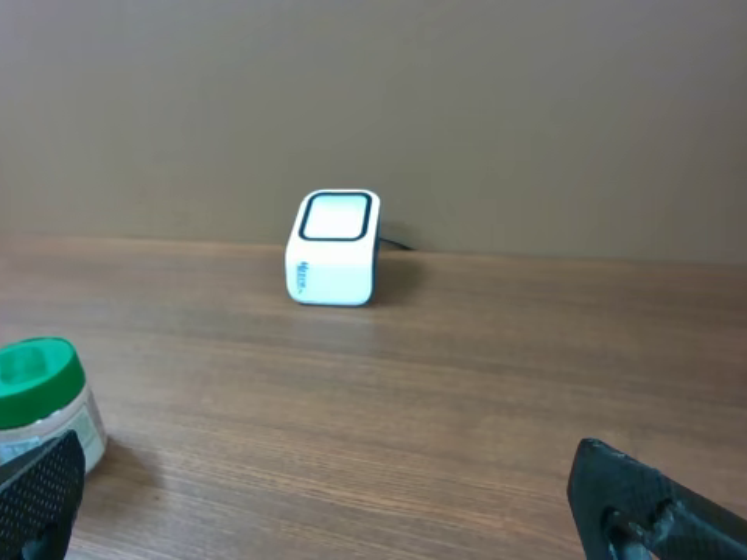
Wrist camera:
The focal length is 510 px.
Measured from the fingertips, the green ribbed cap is 0.27 meters away.
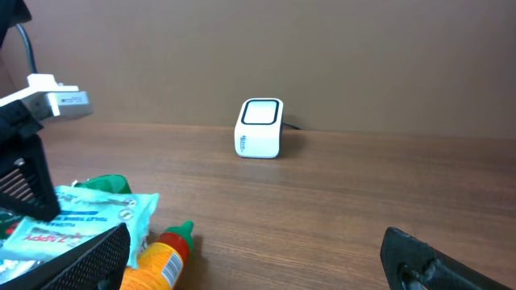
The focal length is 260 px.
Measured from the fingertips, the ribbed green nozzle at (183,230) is 0.25 meters away.
